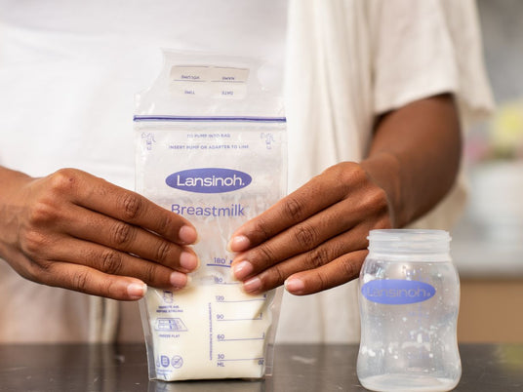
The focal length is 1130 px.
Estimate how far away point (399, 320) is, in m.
0.691
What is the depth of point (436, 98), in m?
0.983
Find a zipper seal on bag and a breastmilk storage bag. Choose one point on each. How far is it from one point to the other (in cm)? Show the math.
Zipper seal on bag: pixel (209, 119), depth ≈ 71.9 cm
Breastmilk storage bag: pixel (216, 195), depth ≈ 71.4 cm
Difference in the image plane ≈ 4.9 cm
Depth difference = 71.9 - 71.4 = 0.5 cm
Straight-line distance = sqrt(difference in the image plane^2 + depth difference^2) = sqrt(4.9^2 + 0.5^2) = 4.9 cm
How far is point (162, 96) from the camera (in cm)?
72.9
